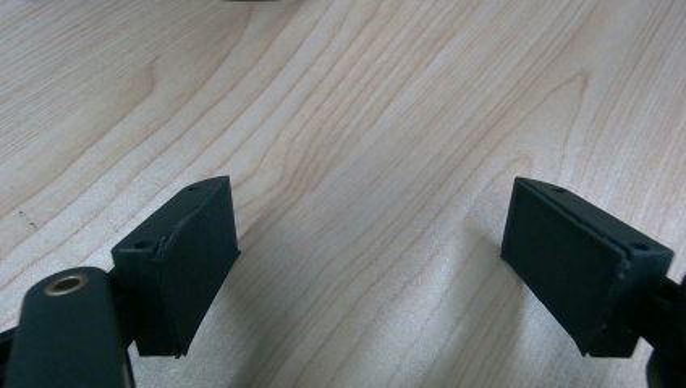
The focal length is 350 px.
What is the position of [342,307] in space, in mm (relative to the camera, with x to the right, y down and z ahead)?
(0, 31, 94)

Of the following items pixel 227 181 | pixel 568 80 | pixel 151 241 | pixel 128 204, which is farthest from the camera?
pixel 568 80

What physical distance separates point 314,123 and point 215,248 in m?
0.059

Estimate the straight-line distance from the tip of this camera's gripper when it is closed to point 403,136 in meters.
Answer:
0.029

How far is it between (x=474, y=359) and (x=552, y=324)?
0.024 m

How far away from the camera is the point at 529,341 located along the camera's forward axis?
0.090 meters

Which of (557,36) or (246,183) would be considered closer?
(246,183)

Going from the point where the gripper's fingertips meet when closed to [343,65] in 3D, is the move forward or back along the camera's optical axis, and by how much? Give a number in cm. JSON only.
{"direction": "forward", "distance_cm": 2.1}

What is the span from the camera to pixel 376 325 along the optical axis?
0.302ft

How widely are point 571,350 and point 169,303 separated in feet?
0.317

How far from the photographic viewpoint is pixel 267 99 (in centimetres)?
12.6

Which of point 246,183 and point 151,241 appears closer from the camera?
point 151,241

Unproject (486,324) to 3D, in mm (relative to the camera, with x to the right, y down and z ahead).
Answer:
(38, 35, 92)

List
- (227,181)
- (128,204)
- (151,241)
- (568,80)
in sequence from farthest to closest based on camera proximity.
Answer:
(568,80)
(128,204)
(227,181)
(151,241)

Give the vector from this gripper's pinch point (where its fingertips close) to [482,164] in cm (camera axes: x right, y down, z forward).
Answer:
(3.5, -1.6, 0.2)

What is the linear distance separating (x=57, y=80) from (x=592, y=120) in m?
0.196

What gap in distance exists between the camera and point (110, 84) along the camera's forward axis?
0.130 meters

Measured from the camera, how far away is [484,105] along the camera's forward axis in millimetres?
125

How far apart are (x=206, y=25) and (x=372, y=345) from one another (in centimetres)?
13.7

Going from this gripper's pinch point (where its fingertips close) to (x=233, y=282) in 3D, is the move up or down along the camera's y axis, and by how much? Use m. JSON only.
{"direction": "down", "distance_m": 0.018}

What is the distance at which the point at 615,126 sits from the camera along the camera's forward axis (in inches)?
4.77

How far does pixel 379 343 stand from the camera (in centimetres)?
9.0

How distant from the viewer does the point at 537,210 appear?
78 mm

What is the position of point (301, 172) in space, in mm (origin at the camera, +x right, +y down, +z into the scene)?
(-13, -7, 113)

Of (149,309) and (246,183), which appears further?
(246,183)

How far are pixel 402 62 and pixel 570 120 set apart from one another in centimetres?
6.4

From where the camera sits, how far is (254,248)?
0.102 meters
